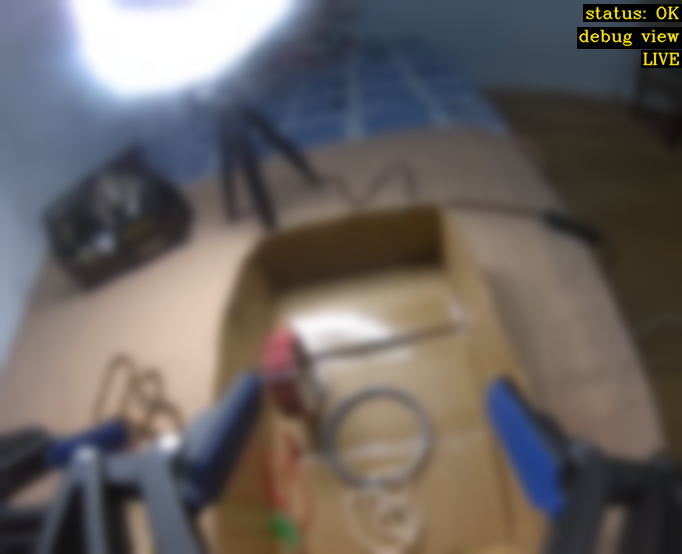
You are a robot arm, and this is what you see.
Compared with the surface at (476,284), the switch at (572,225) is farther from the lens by 8.2 centimeters.
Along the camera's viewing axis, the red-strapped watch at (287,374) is 19.1 centimeters out.
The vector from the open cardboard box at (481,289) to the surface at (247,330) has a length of 17.4 centimeters.
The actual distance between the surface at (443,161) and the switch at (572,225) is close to 18.9 centimeters.
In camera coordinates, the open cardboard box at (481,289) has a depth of 19.4 centimeters.
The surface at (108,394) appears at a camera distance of 28.4 centimeters.
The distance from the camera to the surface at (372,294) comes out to 27.9 centimeters.
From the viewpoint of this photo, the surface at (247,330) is 24.7 centimeters away.
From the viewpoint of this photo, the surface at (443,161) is 39.9 centimeters away.
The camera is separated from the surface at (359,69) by 82.4 centimeters.
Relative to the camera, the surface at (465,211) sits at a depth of 33.0 centimeters.
